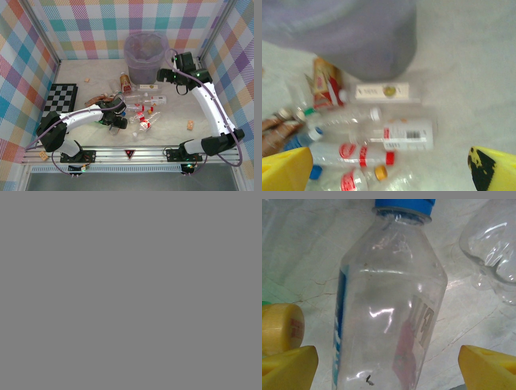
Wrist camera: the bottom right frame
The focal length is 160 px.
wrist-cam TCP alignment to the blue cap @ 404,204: Right: 7 mm and up: 78 mm
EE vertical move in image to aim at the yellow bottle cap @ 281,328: Up
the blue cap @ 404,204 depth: 70 mm
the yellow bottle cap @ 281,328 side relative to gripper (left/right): Left
